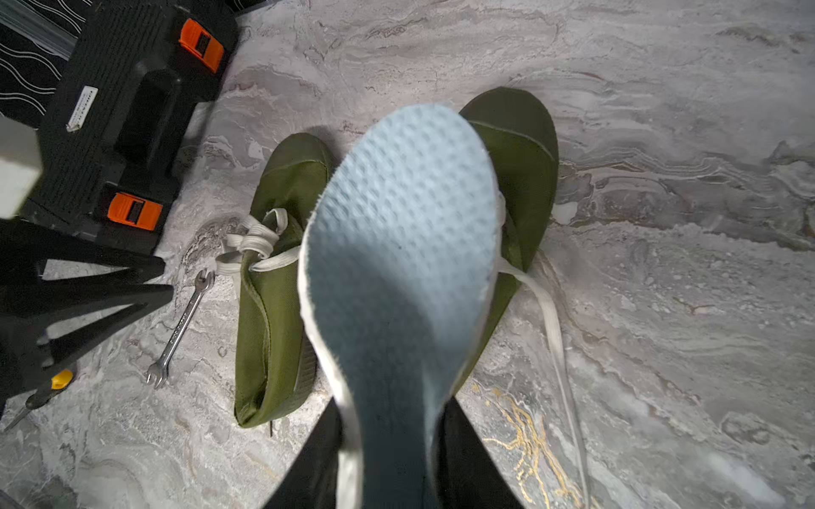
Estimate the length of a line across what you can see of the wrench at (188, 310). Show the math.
Actual span: about 13.6 cm
Edge pixels: (154, 379), (208, 272)
Apparent span = sqrt((208 - 154)^2 + (379 - 272)^2) = 120 px
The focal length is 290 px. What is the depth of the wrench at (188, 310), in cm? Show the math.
Depth = focal length * actual span / apparent span = 290 * 13.6 / 120 = 32.9 cm
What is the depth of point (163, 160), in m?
0.392
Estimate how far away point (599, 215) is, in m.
0.221
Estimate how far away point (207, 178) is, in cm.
38.9
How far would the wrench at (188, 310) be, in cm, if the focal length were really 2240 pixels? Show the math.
Depth = focal length * actual span / apparent span = 2240 * 13.6 / 120 = 253.9 cm
